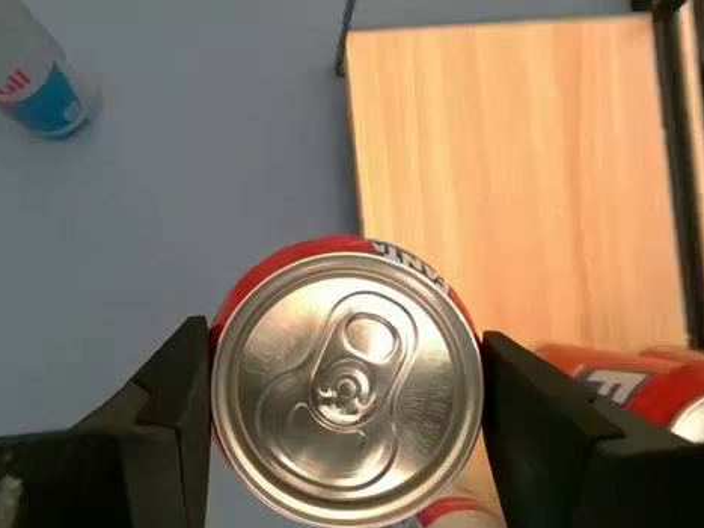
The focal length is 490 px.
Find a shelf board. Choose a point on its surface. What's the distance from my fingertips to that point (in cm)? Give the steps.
Where the fingertips would meet: at (357, 358), depth ~ 10.9 cm
Shelf board: at (505, 180), depth ~ 33.0 cm
Forward = object depth - fingertip depth = 33.0 - 10.9 = 22.1 cm
Right of the fingertips ~ 12.1 cm
Down from the fingertips ~ -8.2 cm
Total distance = sqrt(forward**2 + right**2 + down**2) = sqrt(22.1**2 + 12.1**2 + (-8.2)**2) = 26.5 cm
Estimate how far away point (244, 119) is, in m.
0.377
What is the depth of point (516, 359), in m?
0.090
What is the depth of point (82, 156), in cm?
36.5
